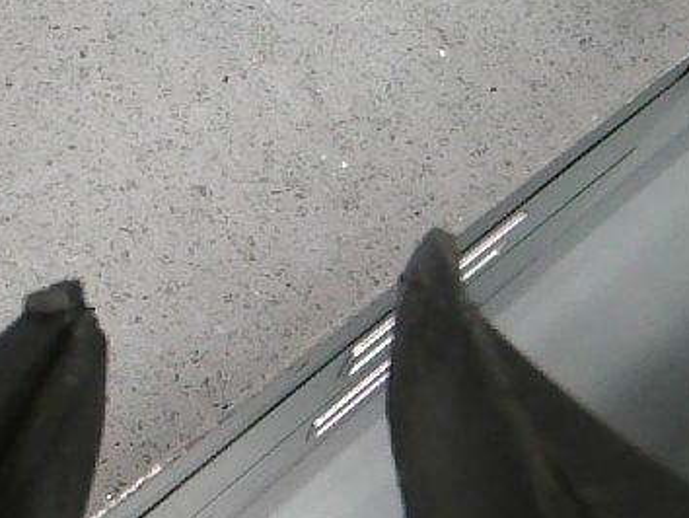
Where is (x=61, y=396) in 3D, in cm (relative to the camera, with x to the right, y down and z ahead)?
(-2.9, 1.4, 9.7)

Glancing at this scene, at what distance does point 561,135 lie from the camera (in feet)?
1.338

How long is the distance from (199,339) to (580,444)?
11.06 inches

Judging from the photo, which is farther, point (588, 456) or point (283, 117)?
point (283, 117)

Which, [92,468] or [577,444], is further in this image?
[92,468]

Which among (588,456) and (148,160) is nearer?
(588,456)

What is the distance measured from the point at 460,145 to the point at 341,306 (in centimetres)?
8.8

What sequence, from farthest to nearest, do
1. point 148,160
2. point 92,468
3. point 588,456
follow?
point 148,160 > point 92,468 > point 588,456

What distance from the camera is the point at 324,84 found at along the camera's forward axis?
0.402m

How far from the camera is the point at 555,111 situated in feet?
1.349

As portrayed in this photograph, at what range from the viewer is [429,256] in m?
0.120

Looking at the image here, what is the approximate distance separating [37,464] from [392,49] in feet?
1.128

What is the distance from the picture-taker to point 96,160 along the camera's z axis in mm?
377

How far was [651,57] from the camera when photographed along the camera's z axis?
0.427 meters

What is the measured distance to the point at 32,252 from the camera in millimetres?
361

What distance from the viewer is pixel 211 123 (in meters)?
0.389

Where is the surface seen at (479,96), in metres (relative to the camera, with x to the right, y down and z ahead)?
(0.058, -0.069, 0.409)

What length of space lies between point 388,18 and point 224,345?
0.164 metres

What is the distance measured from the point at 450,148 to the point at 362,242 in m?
0.057

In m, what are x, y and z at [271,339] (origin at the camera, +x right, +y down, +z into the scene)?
(-0.027, 0.030, 0.361)

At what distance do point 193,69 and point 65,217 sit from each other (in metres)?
0.084

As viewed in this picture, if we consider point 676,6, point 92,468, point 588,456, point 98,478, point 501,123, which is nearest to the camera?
point 588,456

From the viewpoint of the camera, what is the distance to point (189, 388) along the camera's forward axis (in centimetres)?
35.0
